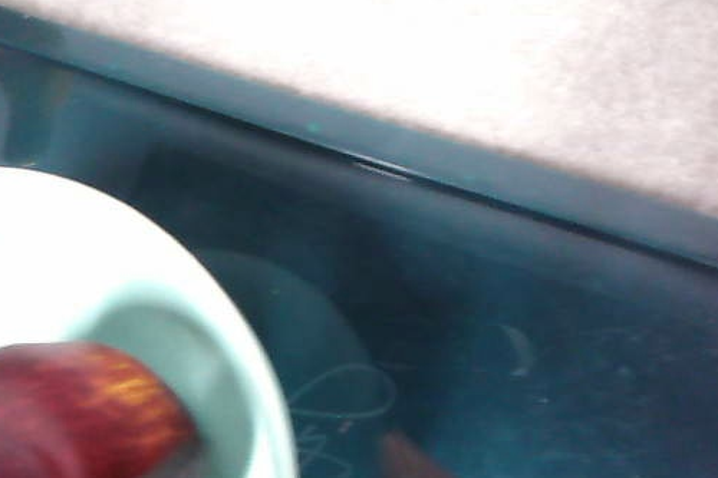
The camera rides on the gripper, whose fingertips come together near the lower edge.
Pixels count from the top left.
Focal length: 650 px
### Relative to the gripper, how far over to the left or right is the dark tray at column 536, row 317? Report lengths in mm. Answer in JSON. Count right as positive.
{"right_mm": 54}

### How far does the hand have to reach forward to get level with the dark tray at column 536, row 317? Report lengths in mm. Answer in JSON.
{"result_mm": 30}

